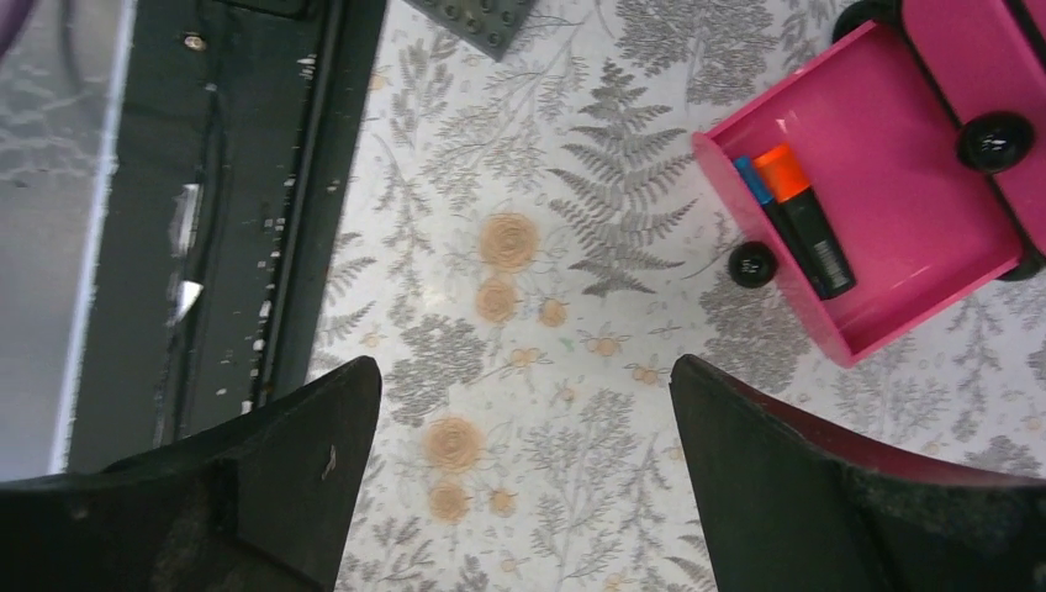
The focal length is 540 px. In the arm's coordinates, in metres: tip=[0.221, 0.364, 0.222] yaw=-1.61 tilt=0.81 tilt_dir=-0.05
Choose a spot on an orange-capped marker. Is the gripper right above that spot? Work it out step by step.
Orange-capped marker: at (778, 167)
Going straight down, the gripper lands at: (525, 307)
Error right in the picture ≈ 0.160 m
Error up in the picture ≈ 0.090 m
Picture right, in the arm's axes = (cos(yaw), sin(yaw)) = (cos(-1.61), sin(-1.61)) = (-0.039, -0.999)
Picture up, in the arm's axes = (-sin(yaw), cos(yaw)) = (0.999, -0.039)
Move = error right × picture right + error up × picture up = 0.160 × (-0.039, -0.999) + 0.090 × (0.999, -0.039) = (0.084, -0.163) m
Target = tip + move = (0.221, 0.364) + (0.084, -0.163) = (0.305, 0.201) m
Length of the move = √(0.084² + (-0.163)²) = 0.183 m
Lined up (within 0.02 m)? 0.183 ≥ 0.02, so no
